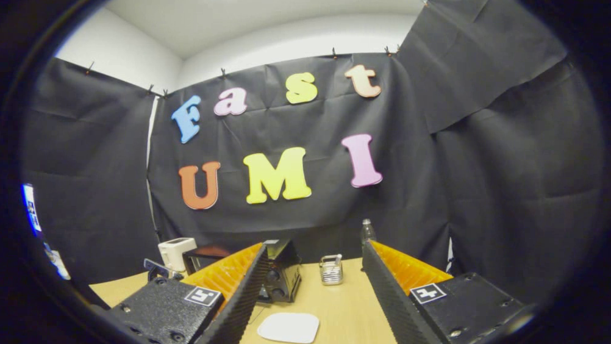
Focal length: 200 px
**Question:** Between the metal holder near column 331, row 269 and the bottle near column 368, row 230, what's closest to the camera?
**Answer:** It looks like the metal holder is nearer.

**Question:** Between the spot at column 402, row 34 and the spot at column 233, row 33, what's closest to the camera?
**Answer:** It looks like the spot at column 402, row 34 is nearer.

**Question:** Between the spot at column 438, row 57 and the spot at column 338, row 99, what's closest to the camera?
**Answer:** It looks like the spot at column 438, row 57 is nearer.

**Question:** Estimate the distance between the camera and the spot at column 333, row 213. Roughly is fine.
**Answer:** That's 97 centimeters.

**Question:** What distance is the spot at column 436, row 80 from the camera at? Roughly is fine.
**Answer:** The depth is 79 centimeters.

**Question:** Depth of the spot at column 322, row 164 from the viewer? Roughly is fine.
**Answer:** Roughly 104 centimeters.

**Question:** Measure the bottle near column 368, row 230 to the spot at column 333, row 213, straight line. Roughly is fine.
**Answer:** Approximately 27 centimeters.

